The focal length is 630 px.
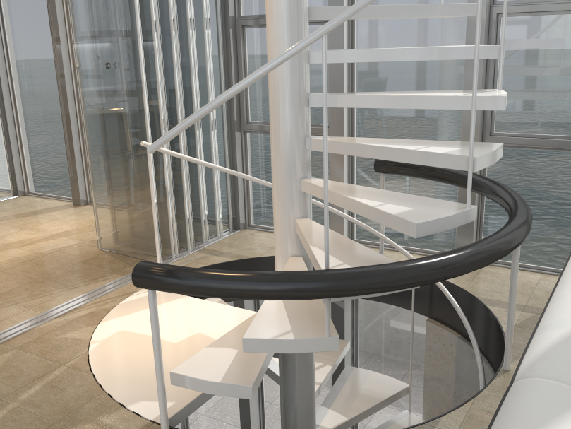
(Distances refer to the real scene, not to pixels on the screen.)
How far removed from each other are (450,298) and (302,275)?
6.06 feet

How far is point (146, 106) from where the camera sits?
13.1ft

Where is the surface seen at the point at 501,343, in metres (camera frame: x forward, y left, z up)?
(3.20, -1.10, -0.66)

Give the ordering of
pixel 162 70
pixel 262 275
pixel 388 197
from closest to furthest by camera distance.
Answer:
1. pixel 262 275
2. pixel 388 197
3. pixel 162 70

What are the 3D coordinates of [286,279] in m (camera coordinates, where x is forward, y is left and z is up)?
(2.10, 0.00, -0.22)

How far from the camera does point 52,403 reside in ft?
8.70

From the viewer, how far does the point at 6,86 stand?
20.0 feet

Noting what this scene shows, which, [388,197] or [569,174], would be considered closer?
[388,197]

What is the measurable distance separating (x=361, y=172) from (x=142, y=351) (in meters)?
2.08

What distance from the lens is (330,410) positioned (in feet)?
12.9

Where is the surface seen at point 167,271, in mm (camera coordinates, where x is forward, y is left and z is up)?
(2194, 414, -201)

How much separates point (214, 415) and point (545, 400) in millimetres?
5027

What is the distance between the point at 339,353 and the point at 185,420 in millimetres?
2575

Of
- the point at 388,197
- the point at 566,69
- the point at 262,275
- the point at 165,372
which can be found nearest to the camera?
the point at 262,275

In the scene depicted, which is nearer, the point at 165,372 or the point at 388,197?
the point at 388,197

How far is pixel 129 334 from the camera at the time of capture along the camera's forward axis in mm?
3267

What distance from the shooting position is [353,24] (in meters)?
4.19

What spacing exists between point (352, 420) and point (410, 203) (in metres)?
1.86

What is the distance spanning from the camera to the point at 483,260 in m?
2.32

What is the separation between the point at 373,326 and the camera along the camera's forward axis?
4.78 meters

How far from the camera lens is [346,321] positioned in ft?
15.5

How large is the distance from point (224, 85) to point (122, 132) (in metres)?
0.90

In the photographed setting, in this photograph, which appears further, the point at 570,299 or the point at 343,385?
the point at 343,385
